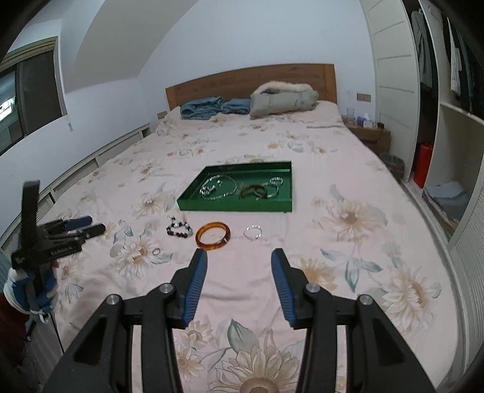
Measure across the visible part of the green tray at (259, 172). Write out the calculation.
True size ≈ 30.9 cm
Opposite edges: (188, 186), (291, 186)
Apparent size = 291 - 188 = 103 px
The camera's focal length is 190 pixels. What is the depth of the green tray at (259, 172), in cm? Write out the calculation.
Depth = focal length * true size / apparent size = 190 * 30.9 / 103 = 57.0 cm
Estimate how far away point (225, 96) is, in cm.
173.0
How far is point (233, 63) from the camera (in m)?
1.52
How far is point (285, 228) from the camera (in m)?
0.38
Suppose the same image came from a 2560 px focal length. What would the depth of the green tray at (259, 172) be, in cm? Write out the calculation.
Depth = focal length * true size / apparent size = 2560 * 30.9 / 103 = 768.0 cm
